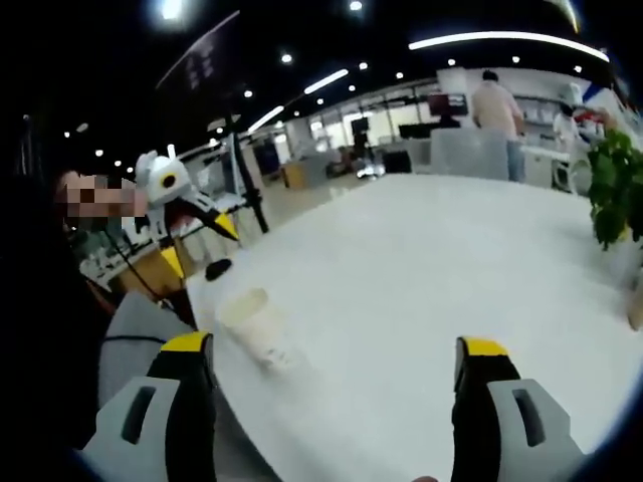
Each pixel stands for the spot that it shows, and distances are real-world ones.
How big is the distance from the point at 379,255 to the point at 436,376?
11.92 inches

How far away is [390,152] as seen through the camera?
4.196m

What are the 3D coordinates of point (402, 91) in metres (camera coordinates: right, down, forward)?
(1.850, -4.040, 4.333)

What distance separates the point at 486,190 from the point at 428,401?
0.834m

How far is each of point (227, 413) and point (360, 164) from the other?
17.852 feet

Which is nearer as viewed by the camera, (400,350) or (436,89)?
(400,350)

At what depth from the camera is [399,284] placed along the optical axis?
0.367 m

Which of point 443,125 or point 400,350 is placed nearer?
point 400,350

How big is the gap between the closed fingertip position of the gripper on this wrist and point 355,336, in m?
0.181

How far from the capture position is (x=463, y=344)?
8.1 cm

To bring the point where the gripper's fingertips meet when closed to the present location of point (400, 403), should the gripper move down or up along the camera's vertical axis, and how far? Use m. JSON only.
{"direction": "down", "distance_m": 0.122}

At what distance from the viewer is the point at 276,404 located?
21.0cm

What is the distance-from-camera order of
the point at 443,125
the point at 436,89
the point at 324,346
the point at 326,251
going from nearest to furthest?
the point at 324,346 < the point at 326,251 < the point at 443,125 < the point at 436,89

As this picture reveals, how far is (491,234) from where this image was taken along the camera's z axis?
417 mm

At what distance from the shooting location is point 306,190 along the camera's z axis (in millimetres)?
5056

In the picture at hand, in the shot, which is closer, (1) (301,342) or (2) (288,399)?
(2) (288,399)

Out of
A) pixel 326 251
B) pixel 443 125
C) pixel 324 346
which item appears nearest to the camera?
pixel 324 346

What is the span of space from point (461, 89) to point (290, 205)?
4691 mm

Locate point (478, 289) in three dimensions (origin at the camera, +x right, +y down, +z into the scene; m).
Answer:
(0.248, 0.075, 0.295)

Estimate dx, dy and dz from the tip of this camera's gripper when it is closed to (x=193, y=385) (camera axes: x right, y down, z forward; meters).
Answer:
(-0.062, -0.004, -0.074)

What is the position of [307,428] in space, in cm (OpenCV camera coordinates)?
(-2.7, 20.8, 17.5)

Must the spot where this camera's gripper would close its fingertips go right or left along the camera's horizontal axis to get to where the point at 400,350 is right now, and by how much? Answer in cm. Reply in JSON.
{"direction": "right", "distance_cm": 7.9}

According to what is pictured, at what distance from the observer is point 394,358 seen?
0.788ft

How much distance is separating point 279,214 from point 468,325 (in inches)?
150.70

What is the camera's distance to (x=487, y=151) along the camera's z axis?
756mm

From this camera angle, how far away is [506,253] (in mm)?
342

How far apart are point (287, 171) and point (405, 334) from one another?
5228 millimetres
